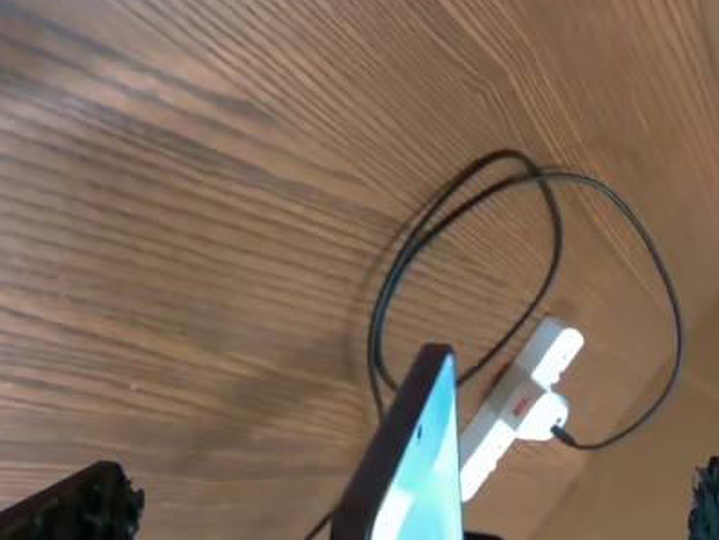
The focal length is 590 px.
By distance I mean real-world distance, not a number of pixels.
distance point (x=180, y=241) to point (x=98, y=153)	5.5 centimetres
farther of point (x=149, y=194) and point (x=451, y=64)	Point (x=451, y=64)
depth gap point (x=674, y=457) vs point (x=180, y=241)	47.9 centimetres
more remote of point (x=116, y=218) and point (x=538, y=289)	Point (x=538, y=289)
depth to point (x=98, y=153)	24.6 centimetres
